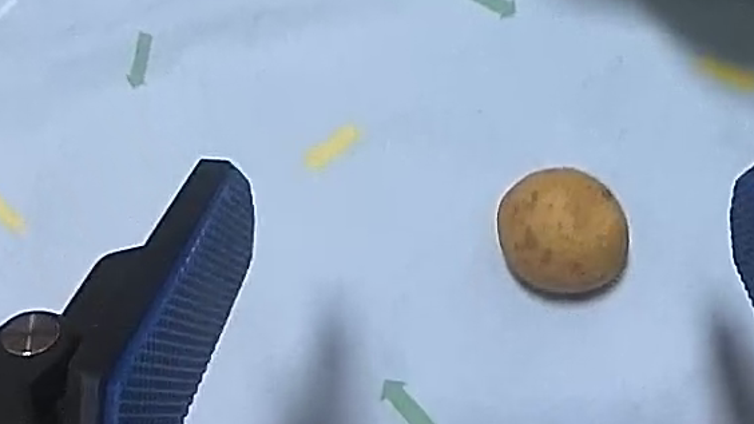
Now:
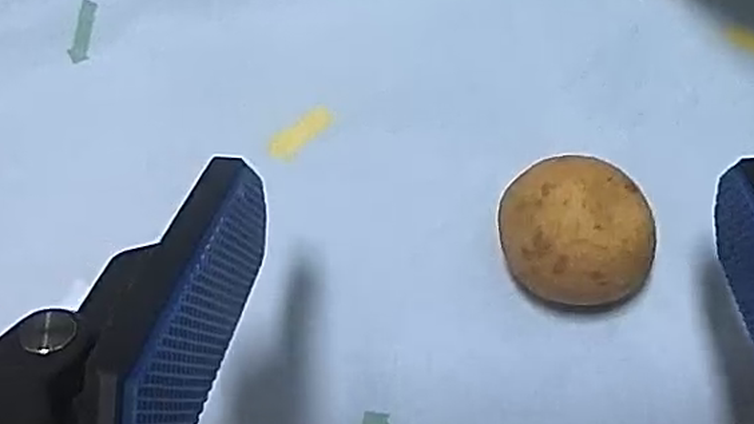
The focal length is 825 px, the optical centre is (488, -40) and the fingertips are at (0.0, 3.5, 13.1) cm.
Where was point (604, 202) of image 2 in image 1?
[583, 206]
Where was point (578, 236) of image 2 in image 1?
[560, 233]
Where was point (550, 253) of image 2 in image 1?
[537, 247]
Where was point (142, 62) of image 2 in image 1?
[193, 88]
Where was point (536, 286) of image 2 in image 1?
[528, 276]
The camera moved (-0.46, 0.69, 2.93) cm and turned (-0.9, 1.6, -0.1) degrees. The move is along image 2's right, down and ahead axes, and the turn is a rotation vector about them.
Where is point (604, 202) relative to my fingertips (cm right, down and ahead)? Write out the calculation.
In image 1: (583, 206)
Lens distortion: small
Without the rotation = (583, 206) rotated by (0.9, -1.6, 0.1) degrees = (559, 191)
Disparity in x = 559 − 604 = -45 px
Pixels from centre = 559 − 488 = 71 px
Depth = (focal length × move right − pixels from centre × move ahead) / disparity = (825 × (-0.46) − 71 × 2.93) / (-45) = (-379.5 − 208.03) / (-45) = -587.53 / (-45) = 13.1 cm
Right of the camera ≈ 1.9 cm
Down from the camera ≈ 4.0 cm
Offset = (right, down, depth) − fingertips = (1.9, 4.0, 13.1) − (0.0, 3.5, 13.1) = (1.9, 0.5, 0.0) cm
Between the fingers? yes
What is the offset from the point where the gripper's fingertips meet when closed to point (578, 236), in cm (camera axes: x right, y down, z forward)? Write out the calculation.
In image 1: (560, 233)
Lens distortion: small
Without the rotation = (560, 233) rotated by (0.9, -1.6, 0.1) degrees = (536, 218)
Disparity in x = 536 − 578 = -42 px
Pixels from centre = 536 − 488 = 48 px
Depth = (focal length × move right − pixels from centre × move ahead) / disparity = (825 × (-0.46) − 48 × 2.93) / (-42) = (-379.5 − 140.64) / (-42) = -520.14 / (-42) = 12.4 cm
Right of the camera ≈ 1.4 cm
Down from the camera ≈ 4.3 cm
Offset = (right, down, depth) − fingertips = (1.4, 4.3, 12.4) − (0.0, 3.5, 13.1) = (1.4, 0.8, -0.7) cm
Between the fingers? yes
